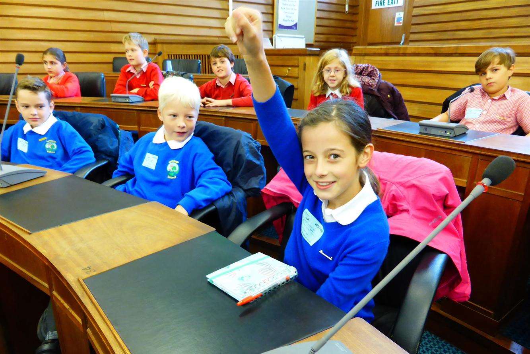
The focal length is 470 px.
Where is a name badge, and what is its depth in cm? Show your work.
Pixel: (311, 227)
Edges: (305, 209), (315, 242)
Size in pixels = sqrt((315 - 305)**2 + (242 - 209)**2) = 34 px
Physical size ~ 8.8 cm
Distance from the camera = focal length * physical size / size in pixels = 470 * 8.8 / 34 = 121.6 cm
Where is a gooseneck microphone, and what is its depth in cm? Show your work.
Pixel: (457, 97)
Edges: (447, 117), (472, 86)
Size in pixels = sqrt((472 - 447)**2 + (117 - 86)**2) = 40 px
Physical size ~ 21.2 cm
Distance from the camera = focal length * physical size / size in pixels = 470 * 21.2 / 40 = 249.1 cm
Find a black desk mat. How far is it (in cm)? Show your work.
Pixel: (416, 131)
Edges: (378, 128), (497, 133)
Size in pixels = sqrt((497 - 378)**2 + (133 - 128)**2) = 119 px
Physical size ~ 49.1 cm
Distance from the camera = focal length * physical size / size in pixels = 470 * 49.1 / 119 = 193.9 cm
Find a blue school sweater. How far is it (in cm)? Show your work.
Pixel: (327, 237)
Edges: (265, 102), (370, 320)
Size in pixels = sqrt((370 - 265)**2 + (320 - 102)**2) = 242 px
Physical size ~ 59.1 cm
Distance from the camera = focal length * physical size / size in pixels = 470 * 59.1 / 242 = 114.8 cm
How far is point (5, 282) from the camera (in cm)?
161.0
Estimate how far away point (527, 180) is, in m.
1.539
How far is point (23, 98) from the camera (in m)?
2.072
